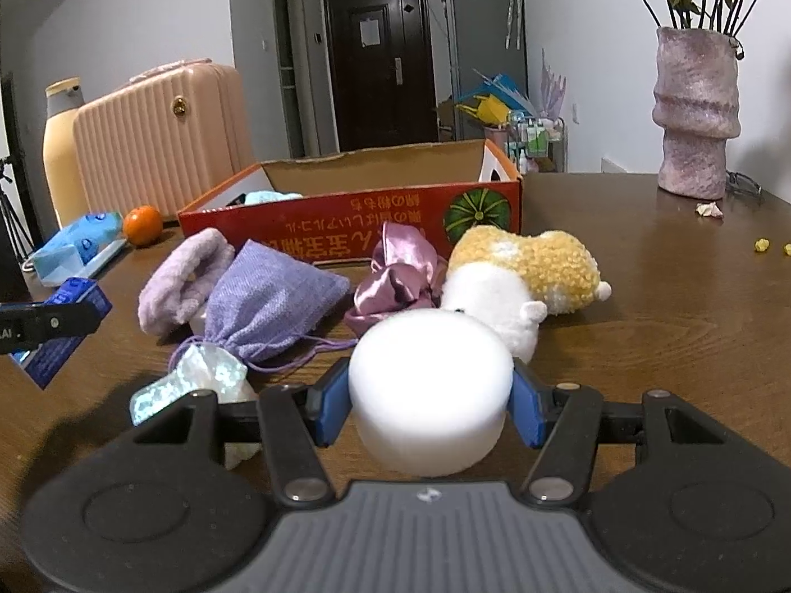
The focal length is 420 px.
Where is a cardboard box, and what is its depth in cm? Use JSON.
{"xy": [446, 188], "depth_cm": 34.6}
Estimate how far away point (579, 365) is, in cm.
23.7
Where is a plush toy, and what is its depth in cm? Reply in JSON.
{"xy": [558, 272], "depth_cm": 25.6}
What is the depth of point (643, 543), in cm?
4.0
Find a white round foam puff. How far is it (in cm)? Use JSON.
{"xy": [430, 376], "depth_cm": 11.8}
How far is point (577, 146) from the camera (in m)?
1.804
